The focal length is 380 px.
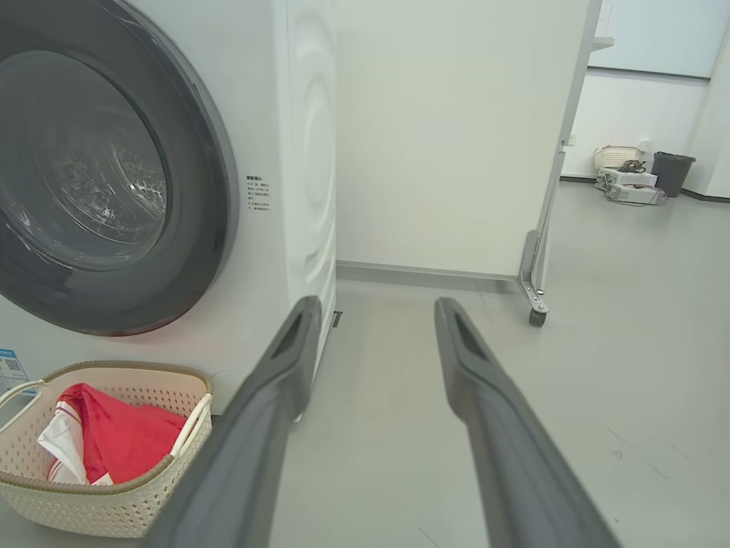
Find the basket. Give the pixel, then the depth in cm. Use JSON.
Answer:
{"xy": [128, 370], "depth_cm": 59.7}

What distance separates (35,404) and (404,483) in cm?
58.3

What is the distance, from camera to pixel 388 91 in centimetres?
96.7

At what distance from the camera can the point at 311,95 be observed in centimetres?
60.5

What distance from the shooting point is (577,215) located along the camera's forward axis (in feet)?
6.849

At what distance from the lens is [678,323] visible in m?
1.005

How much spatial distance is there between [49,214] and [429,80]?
0.835m

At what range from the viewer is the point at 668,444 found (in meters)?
0.629

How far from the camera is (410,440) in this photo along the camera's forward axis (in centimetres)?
65.1

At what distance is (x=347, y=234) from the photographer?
3.751 feet

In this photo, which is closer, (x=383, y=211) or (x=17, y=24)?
(x=17, y=24)

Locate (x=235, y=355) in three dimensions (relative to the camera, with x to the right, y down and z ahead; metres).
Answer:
(-0.214, 0.133, 0.598)

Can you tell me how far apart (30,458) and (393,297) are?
89.6cm

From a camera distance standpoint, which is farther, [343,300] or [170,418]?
[343,300]

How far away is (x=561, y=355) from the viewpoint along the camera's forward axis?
889 millimetres

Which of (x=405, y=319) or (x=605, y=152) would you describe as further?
(x=605, y=152)

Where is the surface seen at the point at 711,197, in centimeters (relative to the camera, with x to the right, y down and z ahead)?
(232.0, -51.7, 248.0)

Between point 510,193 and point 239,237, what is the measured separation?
77.8cm
